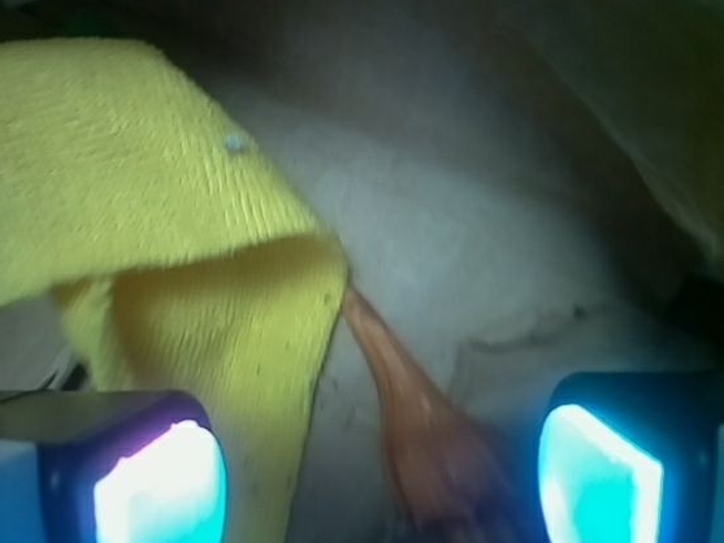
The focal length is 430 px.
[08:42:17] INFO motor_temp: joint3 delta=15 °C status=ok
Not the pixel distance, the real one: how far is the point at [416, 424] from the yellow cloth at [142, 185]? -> 0.093 metres
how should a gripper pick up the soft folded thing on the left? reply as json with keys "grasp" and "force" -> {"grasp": "pinch a raised fold or a free edge", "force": "light, just enough that it doesn't slip"}
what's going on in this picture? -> a dim close-up from between two glowing gripper fingertips shows a folded yellow cloth and a brownish tapered object lying on a greyish surface.
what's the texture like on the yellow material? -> it has fine, ribbed lines running across it.
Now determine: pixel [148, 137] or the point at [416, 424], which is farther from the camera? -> The point at [416, 424]
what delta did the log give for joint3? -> 15 °C
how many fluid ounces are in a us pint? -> 16 fluid ounces
